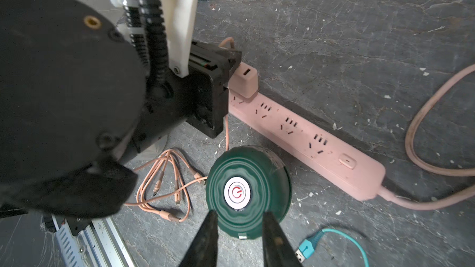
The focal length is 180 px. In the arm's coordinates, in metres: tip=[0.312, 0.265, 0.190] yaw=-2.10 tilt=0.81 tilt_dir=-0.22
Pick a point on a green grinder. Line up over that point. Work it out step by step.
Green grinder: pixel (260, 175)
Going straight down, the gripper lands at: (265, 202)
Gap right in the picture ≈ -0.004 m
Gap up in the picture ≈ 0.021 m
Picture right, in the arm's axes = (cos(yaw), sin(yaw)) = (cos(-2.10), sin(-2.10)) = (-0.505, -0.863)
Picture up, in the arm's axes = (-sin(yaw), cos(yaw)) = (0.863, -0.505)
Move = gap right * picture right + gap up * picture up = -0.004 * (-0.505, -0.863) + 0.021 * (0.863, -0.505) = (0.020, -0.007) m
Target = tip + move = (0.312, 0.265) + (0.020, -0.007) = (0.332, 0.258) m
Distance to move = sqrt(0.020^2 + (-0.007)^2) = 0.021 m
Already lined up (within 0.02 m)? 0.021 >= 0.02, so no
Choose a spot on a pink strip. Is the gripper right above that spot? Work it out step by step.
Pink strip: pixel (313, 139)
Going straight down, the gripper lands at: (265, 202)
Gap right in the picture ≈ 0.048 m
Gap up in the picture ≈ 0.061 m
Picture right, in the arm's axes = (cos(yaw), sin(yaw)) = (cos(-2.10), sin(-2.10)) = (-0.505, -0.863)
Picture up, in the arm's axes = (-sin(yaw), cos(yaw)) = (0.863, -0.505)
Move = gap right * picture right + gap up * picture up = 0.048 * (-0.505, -0.863) + 0.061 * (0.863, -0.505) = (0.028, -0.072) m
Target = tip + move = (0.312, 0.265) + (0.028, -0.072) = (0.340, 0.193) m
Distance to move = sqrt(0.028^2 + (-0.072)^2) = 0.077 m
Lined up (within 0.02 m)? 0.077 >= 0.02, so no
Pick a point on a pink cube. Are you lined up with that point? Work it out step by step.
Pink cube: pixel (245, 78)
Going straight down, the gripper lands at: (265, 202)
Gap right in the picture ≈ -0.028 m
Gap up in the picture ≈ 0.132 m
Picture right, in the arm's axes = (cos(yaw), sin(yaw)) = (cos(-2.10), sin(-2.10)) = (-0.505, -0.863)
Picture up, in the arm's axes = (-sin(yaw), cos(yaw)) = (0.863, -0.505)
Move = gap right * picture right + gap up * picture up = -0.028 * (-0.505, -0.863) + 0.132 * (0.863, -0.505) = (0.128, -0.042) m
Target = tip + move = (0.312, 0.265) + (0.128, -0.042) = (0.440, 0.223) m
Distance to move = sqrt(0.128^2 + (-0.042)^2) = 0.135 m
Lined up (within 0.02 m)? 0.135 >= 0.02, so no
